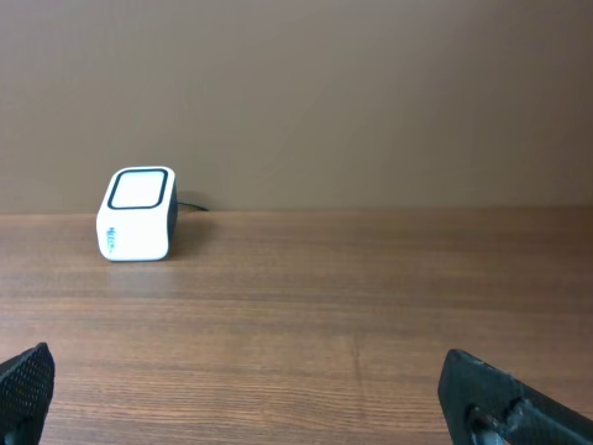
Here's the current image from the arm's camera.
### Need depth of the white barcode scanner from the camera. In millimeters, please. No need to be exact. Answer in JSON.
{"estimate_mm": 493}

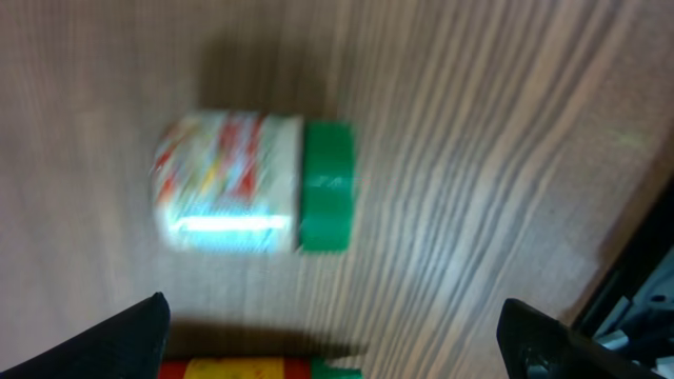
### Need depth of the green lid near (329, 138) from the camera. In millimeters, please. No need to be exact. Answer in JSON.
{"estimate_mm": 162}

